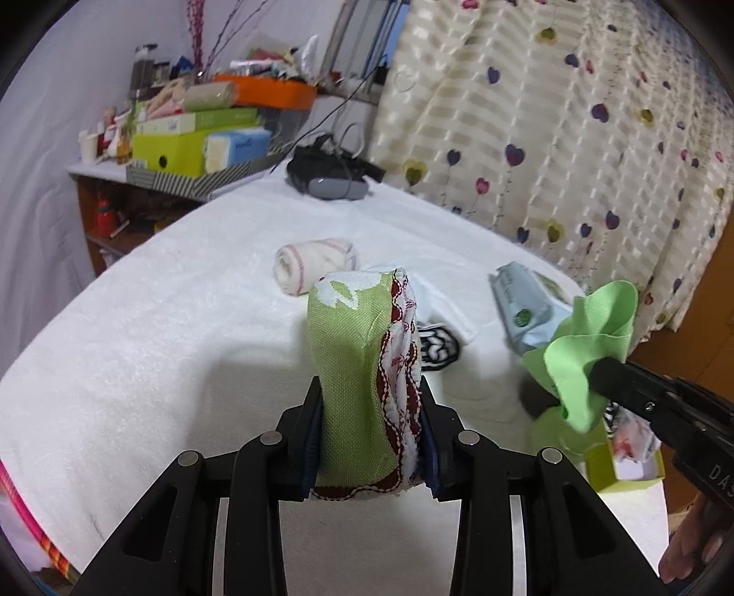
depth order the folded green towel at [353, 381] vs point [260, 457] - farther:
the folded green towel at [353, 381]
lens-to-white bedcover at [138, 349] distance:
16.0 cm
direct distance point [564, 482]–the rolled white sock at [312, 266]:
22.6 cm
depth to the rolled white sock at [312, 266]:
23.7 cm
